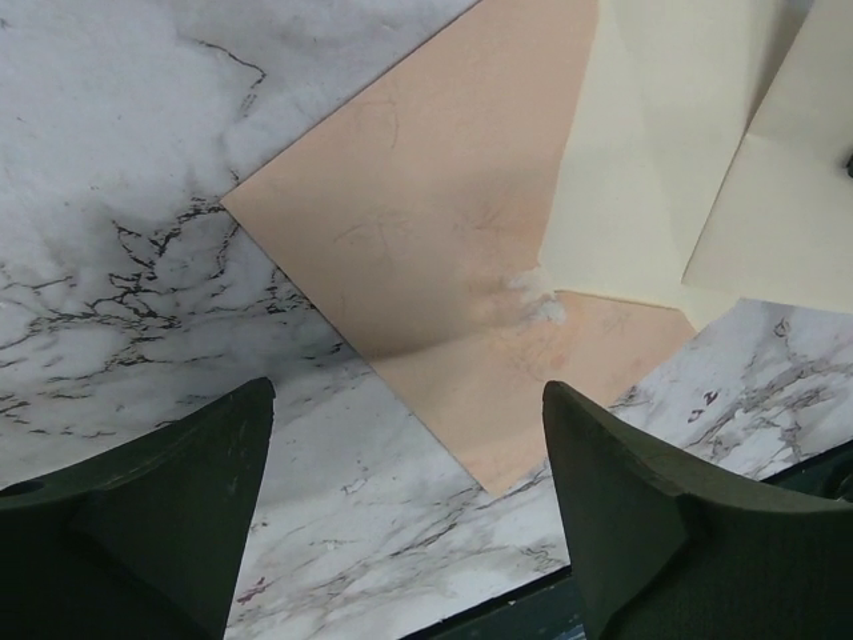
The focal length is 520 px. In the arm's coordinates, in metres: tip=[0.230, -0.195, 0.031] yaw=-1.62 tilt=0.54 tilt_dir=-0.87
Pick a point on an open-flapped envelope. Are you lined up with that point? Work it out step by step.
Open-flapped envelope: at (404, 214)
Spot straight below the gripper: (384, 357)
Offset right in the picture ≈ 0.008 m
Offset up in the picture ≈ 0.046 m
Picture right, in the arm's axes = (cos(yaw), sin(yaw)) = (cos(-1.62), sin(-1.62)) = (-0.049, -0.999)
Picture up, in the arm's axes = (-sin(yaw), cos(yaw)) = (0.999, -0.049)
Move = offset right * picture right + offset up * picture up = 0.008 * (-0.049, -0.999) + 0.046 * (0.999, -0.049) = (0.046, -0.010) m
Target = tip + move = (0.230, -0.195) + (0.046, -0.010) = (0.276, -0.205) m
Distance to move = sqrt(0.046^2 + (-0.010)^2) = 0.047 m
Lined up (within 0.02 m)? 0.047 >= 0.02, so no
